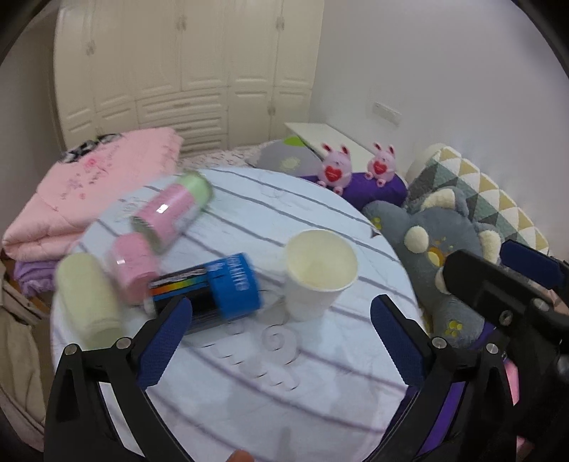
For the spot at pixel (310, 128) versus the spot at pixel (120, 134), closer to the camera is the spot at pixel (120, 134).
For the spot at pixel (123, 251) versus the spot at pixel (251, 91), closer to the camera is the spot at pixel (123, 251).
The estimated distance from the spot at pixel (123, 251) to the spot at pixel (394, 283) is 14 inches.
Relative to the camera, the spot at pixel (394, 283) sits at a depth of 11 inches.
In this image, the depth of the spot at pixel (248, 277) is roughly 8 inches.
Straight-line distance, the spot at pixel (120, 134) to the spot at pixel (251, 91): 44 inches.
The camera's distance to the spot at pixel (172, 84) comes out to 50 inches.
